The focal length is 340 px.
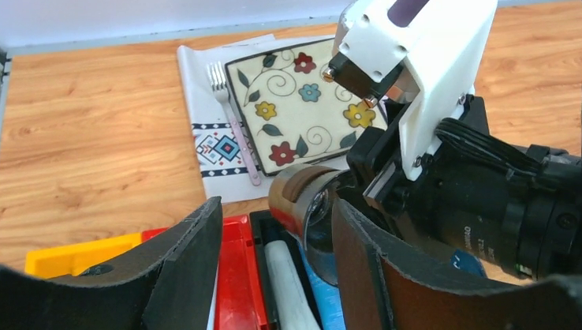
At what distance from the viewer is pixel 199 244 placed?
10.0 centimetres

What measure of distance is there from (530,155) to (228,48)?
0.520m

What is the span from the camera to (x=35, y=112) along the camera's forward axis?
1.662ft

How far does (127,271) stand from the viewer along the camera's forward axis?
70 millimetres

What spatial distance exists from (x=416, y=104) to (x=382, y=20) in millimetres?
33

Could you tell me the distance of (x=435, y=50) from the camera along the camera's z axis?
0.388 feet

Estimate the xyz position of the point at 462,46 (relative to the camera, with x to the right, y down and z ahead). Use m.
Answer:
(0.060, -0.042, 0.120)

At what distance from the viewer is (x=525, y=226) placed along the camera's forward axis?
0.137 meters

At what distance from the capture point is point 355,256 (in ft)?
0.339

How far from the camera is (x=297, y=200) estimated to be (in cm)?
24.8

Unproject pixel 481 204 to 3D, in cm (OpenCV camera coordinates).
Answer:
(8.2, 1.7, 14.9)

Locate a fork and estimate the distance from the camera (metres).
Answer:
[233,121], 0.519 metres

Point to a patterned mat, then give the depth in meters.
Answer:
[211, 149], 0.493 meters

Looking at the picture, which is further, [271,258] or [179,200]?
[179,200]

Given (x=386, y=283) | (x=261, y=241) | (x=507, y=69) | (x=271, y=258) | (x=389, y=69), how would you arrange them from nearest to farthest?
(x=386, y=283)
(x=389, y=69)
(x=261, y=241)
(x=271, y=258)
(x=507, y=69)

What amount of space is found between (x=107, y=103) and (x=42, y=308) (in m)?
0.564

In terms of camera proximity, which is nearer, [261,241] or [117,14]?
[261,241]

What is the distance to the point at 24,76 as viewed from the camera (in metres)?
0.531

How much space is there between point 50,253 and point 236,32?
1.479 feet
